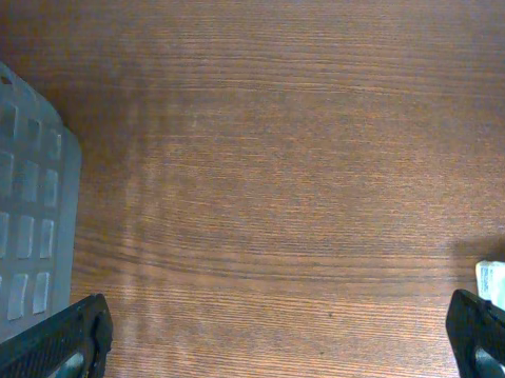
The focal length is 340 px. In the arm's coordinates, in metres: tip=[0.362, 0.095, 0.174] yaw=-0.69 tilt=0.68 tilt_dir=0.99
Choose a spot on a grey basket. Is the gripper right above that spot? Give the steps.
Grey basket: pixel (12, 152)
Spot straight below the gripper: (300, 282)
Gap right in the image ≈ -0.181 m
Gap up in the image ≈ 0.081 m
Image right, in the arm's axes = (cos(yaw), sin(yaw)) = (cos(-0.69), sin(-0.69)) = (0.771, -0.637)
Image up, in the arm's axes = (-sin(yaw), cos(yaw)) = (0.637, 0.771)
Move = gap right × image right + gap up × image up = -0.181 × (0.771, -0.637) + 0.081 × (0.637, 0.771) = (-0.088, 0.178) m
New position = tip + move = (0.362, 0.095) + (-0.088, 0.178) = (0.274, 0.273) m
Distance to move = √((-0.088)² + 0.178²) = 0.199 m
Lined up (within 0.02 m)? 0.199 ≥ 0.02, so no
